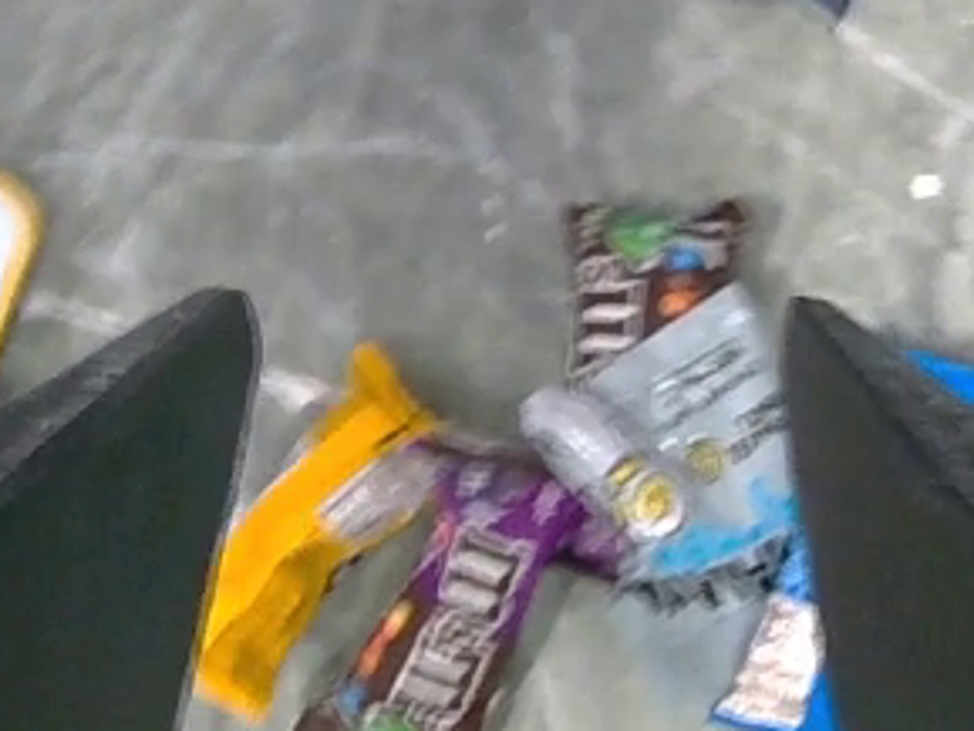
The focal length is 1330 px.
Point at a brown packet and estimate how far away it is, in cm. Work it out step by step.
Position in the image: (642, 264)
Edge pixels: (576, 291), (724, 288)
Apparent span = √((724 − 576)² + (291 − 288)²) = 148 px
True span ≈ 4.8 cm
Depth = focal length × true span ÷ apparent span = 1330 × 4.8 ÷ 148 = 43.1 cm
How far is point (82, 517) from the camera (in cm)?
10.1
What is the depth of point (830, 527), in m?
0.124
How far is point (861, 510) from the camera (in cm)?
11.0
